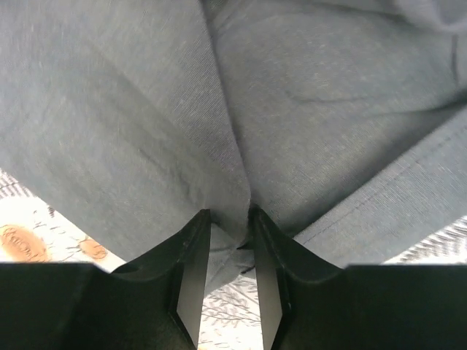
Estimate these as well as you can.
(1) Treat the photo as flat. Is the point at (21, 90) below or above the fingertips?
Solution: In the photo, the point at (21, 90) is above the fingertips.
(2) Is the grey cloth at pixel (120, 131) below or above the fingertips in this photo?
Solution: The grey cloth at pixel (120, 131) appears above the fingertips in the photo.
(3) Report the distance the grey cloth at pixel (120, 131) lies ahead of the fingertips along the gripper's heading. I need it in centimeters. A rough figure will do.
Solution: The grey cloth at pixel (120, 131) is 3 centimeters ahead.
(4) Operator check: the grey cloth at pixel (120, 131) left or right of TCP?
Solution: I'm going with left.
